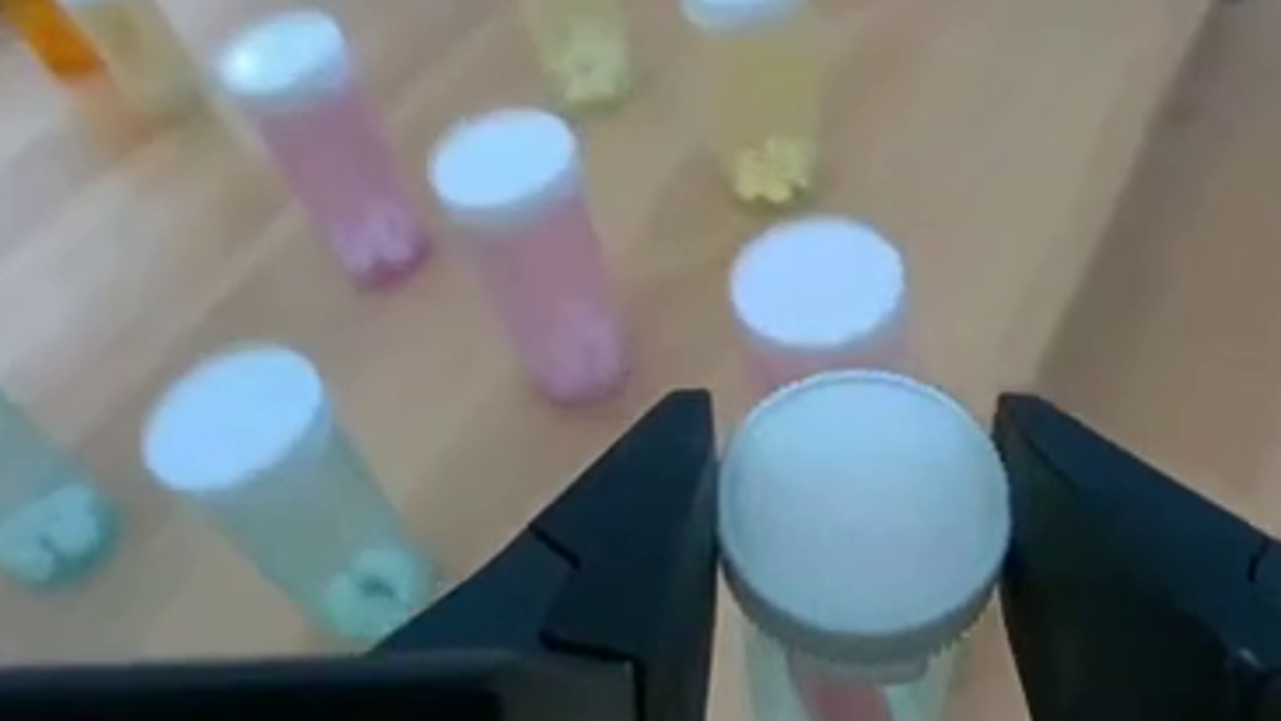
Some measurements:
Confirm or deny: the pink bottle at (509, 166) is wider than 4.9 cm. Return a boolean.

false

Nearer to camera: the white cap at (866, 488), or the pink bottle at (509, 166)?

the white cap

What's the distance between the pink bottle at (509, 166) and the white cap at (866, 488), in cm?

12 cm

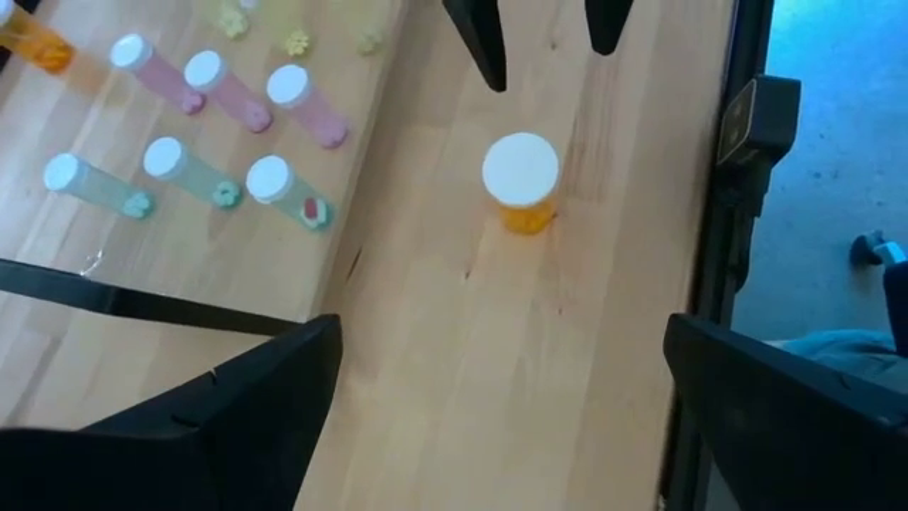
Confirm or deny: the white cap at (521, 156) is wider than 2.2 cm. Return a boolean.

true

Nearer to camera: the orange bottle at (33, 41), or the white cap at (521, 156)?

the white cap

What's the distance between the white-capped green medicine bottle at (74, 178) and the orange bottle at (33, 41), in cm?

29 cm

